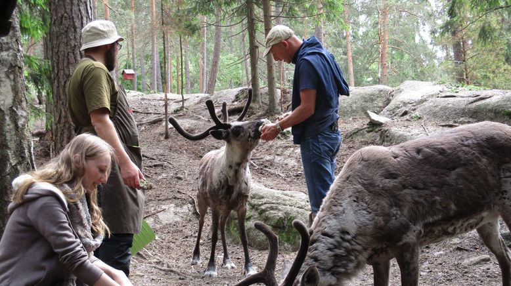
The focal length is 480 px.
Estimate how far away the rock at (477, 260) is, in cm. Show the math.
Edges: (461, 264), (490, 257)
Actual size ≈ 35.4 cm
Size in the image = √((490 − 461)² + (264 − 257)²) = 30 px
Depth = focal length × actual size / size in the image = 480 × 35.4 / 30 = 566.4 cm
